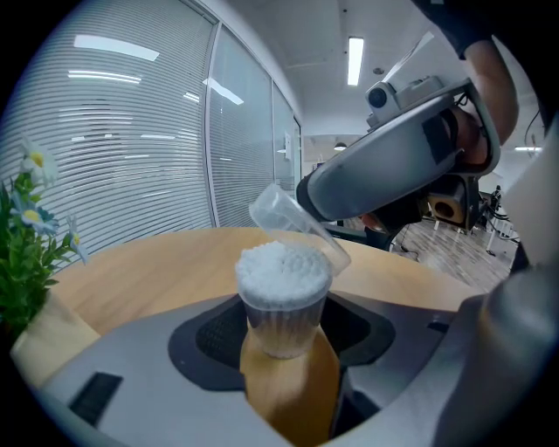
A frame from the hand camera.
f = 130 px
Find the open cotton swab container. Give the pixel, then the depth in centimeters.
<281, 292>, 5.9 centimeters
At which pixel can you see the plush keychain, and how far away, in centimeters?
This photo doesn't show any plush keychain.
